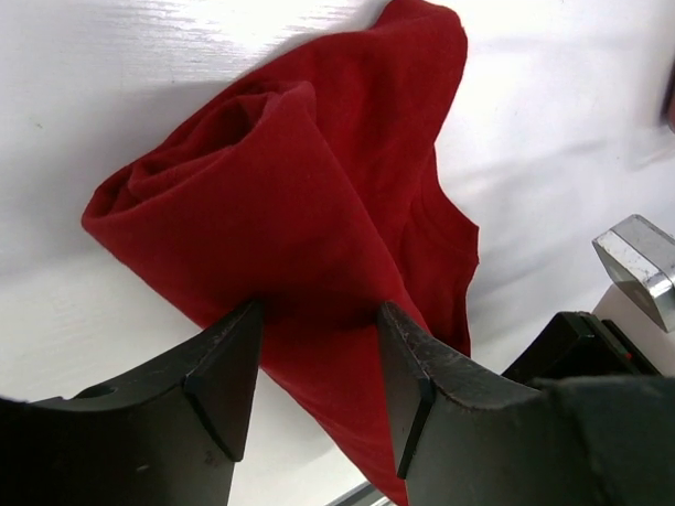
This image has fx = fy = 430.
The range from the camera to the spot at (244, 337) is 12.0 centimetres.
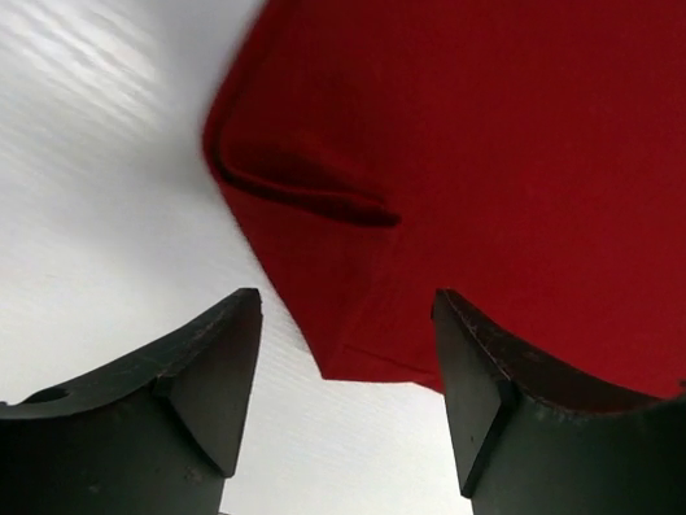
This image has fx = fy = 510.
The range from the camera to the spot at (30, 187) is 16.0 centimetres.
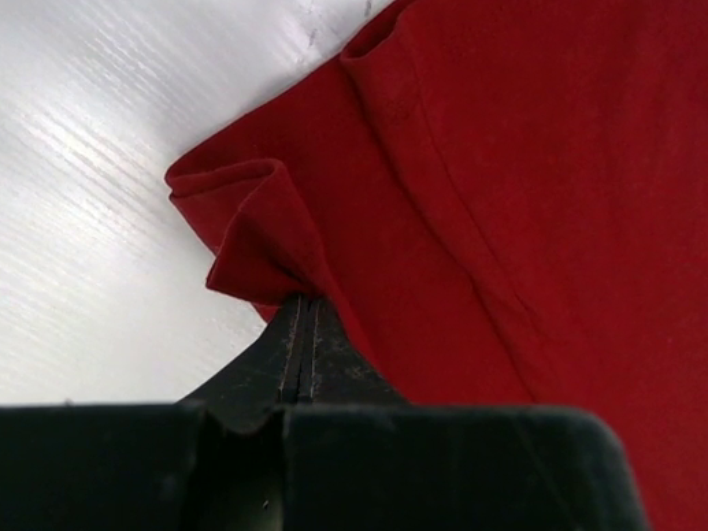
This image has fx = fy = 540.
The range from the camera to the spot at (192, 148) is 18.8 centimetres.
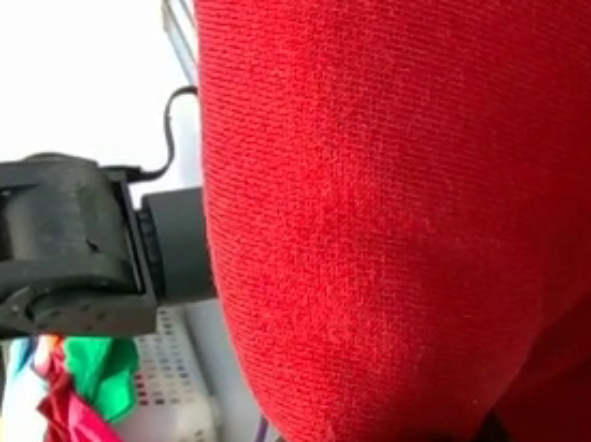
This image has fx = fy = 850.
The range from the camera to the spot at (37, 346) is 82.7 centimetres.
